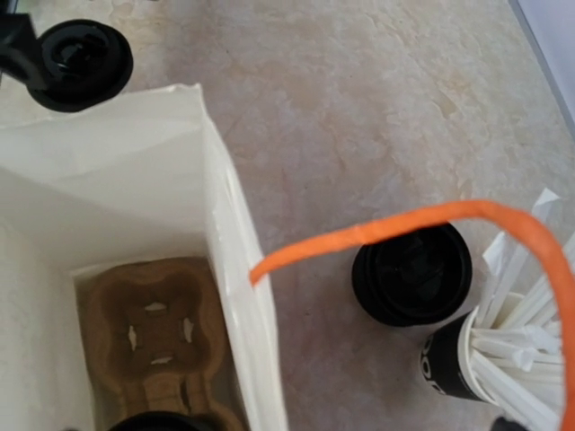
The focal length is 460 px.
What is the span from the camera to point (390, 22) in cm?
56.7

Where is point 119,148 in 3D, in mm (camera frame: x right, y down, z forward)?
(-70, -29, 188)

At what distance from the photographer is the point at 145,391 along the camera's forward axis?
326mm

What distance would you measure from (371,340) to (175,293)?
18.1 centimetres

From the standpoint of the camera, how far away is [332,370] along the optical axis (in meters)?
0.393

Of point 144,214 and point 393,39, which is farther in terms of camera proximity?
point 393,39

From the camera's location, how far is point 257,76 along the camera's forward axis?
0.497m

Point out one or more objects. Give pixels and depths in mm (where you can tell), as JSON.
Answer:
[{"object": "straws", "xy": [517, 333]}, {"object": "orange handle", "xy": [404, 225]}, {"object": "carrier", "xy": [157, 333], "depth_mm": 378}]

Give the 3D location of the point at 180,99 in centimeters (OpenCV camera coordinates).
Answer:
(-3.7, -4.2, 16.1)

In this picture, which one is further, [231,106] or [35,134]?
[231,106]

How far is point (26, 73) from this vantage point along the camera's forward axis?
26.5 centimetres

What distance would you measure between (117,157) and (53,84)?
0.172 m

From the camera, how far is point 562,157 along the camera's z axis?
53.7 cm

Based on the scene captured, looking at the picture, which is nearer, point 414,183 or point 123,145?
point 123,145

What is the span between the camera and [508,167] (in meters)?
0.512

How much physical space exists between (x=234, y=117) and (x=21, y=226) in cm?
27.3

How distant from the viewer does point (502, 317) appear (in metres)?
0.342

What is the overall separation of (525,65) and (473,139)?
184 millimetres
